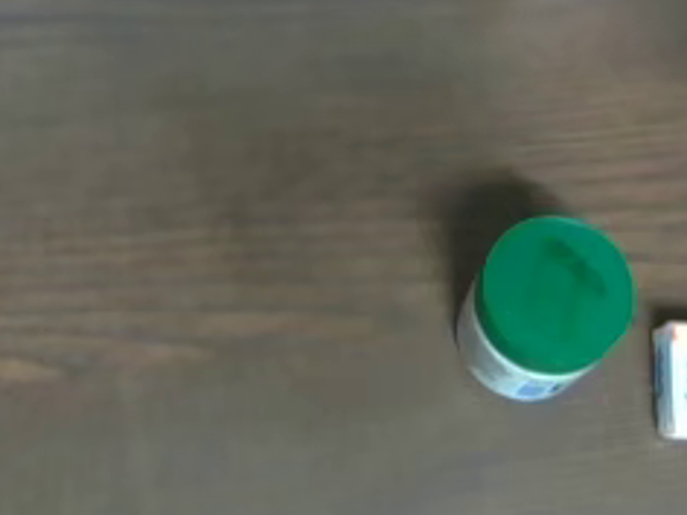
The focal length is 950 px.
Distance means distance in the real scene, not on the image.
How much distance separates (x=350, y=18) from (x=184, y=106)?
0.365 ft

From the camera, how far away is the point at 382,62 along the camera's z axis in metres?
0.54

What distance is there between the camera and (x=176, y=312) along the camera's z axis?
0.49m

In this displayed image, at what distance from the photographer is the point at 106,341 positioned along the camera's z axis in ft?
1.59

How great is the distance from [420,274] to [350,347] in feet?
0.18

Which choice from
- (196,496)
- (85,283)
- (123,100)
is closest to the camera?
(196,496)

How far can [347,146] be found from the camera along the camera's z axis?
524mm

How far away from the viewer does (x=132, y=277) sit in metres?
0.50

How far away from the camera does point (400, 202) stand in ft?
1.69

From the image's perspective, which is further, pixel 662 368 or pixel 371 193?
pixel 371 193

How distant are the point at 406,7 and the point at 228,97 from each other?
0.12 meters

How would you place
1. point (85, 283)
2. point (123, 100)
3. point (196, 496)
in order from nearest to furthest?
point (196, 496), point (85, 283), point (123, 100)

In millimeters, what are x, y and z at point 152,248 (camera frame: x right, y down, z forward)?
(-102, -5, 503)

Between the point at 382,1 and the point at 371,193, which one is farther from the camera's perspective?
the point at 382,1

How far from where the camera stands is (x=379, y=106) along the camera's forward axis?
0.53 meters

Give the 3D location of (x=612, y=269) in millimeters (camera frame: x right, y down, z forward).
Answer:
(117, 4, 415)

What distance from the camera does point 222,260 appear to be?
501 millimetres

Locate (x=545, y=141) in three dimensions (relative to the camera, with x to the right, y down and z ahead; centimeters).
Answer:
(11.3, -6.6, 52.7)

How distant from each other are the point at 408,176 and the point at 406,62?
7.2 centimetres

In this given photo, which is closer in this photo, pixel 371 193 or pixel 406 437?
pixel 406 437

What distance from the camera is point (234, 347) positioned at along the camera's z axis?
1.592 feet

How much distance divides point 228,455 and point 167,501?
0.04 metres

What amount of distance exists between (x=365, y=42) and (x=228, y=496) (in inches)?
10.38
